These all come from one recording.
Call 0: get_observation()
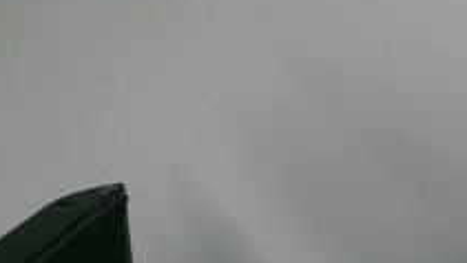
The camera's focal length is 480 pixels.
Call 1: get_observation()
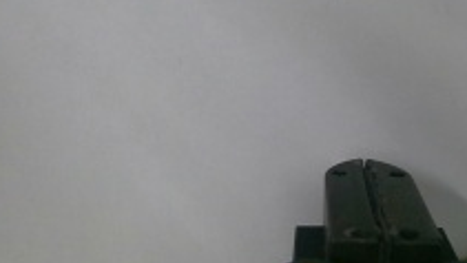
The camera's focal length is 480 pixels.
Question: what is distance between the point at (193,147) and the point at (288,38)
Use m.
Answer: 0.04 m

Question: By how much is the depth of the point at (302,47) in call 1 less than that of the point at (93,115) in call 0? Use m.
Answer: 0.04 m

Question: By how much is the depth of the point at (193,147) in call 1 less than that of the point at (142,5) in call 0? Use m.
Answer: 0.07 m

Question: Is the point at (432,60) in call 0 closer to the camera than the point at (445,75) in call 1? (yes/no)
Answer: No

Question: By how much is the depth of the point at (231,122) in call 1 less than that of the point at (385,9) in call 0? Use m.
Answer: 0.04 m

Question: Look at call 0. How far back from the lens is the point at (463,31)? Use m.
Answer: 0.15 m

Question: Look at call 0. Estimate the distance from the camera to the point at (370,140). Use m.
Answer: 0.14 m

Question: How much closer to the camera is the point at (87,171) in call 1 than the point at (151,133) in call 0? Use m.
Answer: 0.03 m

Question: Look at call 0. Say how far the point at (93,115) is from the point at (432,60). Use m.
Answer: 0.11 m

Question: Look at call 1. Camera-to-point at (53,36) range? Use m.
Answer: 0.14 m

